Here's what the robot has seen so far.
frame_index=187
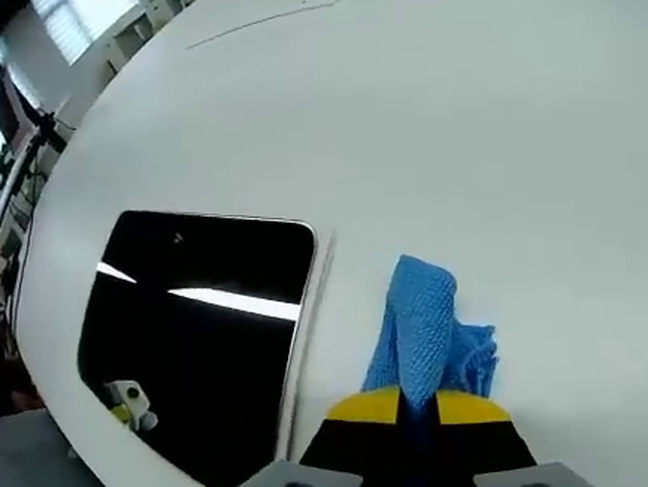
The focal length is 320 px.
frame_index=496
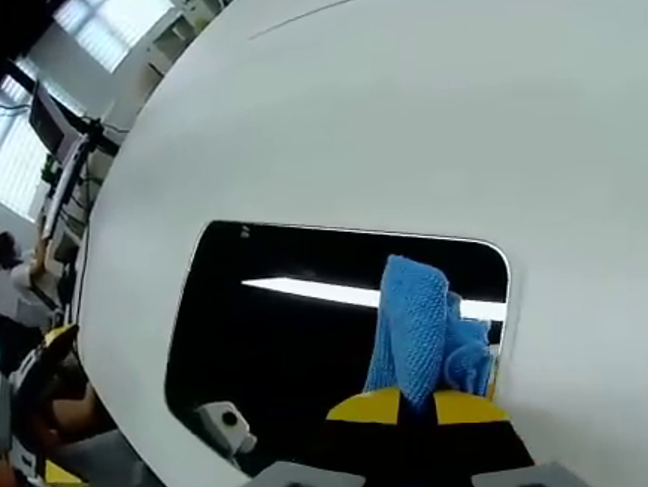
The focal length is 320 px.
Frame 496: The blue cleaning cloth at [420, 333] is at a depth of 96 mm.
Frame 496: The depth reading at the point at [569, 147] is 123 mm.
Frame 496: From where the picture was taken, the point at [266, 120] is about 262 mm away.
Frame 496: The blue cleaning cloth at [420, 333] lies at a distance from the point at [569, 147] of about 129 mm.
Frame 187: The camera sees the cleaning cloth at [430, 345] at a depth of 94 mm.
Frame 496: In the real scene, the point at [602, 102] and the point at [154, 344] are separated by 377 mm, point to point.
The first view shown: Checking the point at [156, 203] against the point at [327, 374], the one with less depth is the point at [327, 374].
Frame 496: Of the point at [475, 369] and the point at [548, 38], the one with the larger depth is the point at [548, 38].
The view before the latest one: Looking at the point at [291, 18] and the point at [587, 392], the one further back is the point at [291, 18].
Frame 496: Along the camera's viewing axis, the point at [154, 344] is 239 mm out.
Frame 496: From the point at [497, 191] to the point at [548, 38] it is 151 mm.
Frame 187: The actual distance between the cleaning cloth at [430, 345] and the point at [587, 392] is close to 82 mm.
